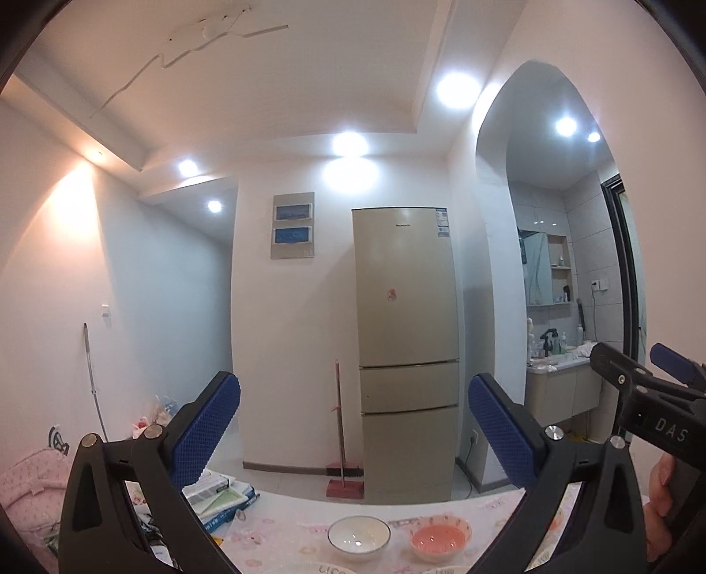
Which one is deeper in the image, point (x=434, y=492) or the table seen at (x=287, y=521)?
point (x=434, y=492)

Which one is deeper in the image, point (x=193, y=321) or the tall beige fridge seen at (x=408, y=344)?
point (x=193, y=321)

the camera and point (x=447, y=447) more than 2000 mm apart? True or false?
false

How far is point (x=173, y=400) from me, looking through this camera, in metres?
2.345 m

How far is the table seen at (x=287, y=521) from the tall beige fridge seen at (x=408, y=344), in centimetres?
97.7 cm

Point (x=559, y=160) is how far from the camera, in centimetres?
146.3 cm

